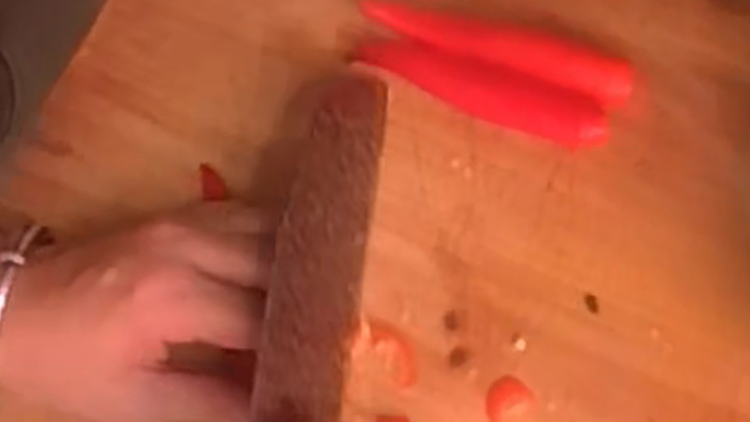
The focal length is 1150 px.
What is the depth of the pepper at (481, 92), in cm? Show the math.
Edges: (356, 48), (604, 137)
Actual size: about 10.8 cm
Size in pixels = sqrt((604 - 356)^2 + (137 - 48)^2) = 263 px
Depth = focal length * actual size / size in pixels = 1150 * 10.8 / 263 = 47.2 cm
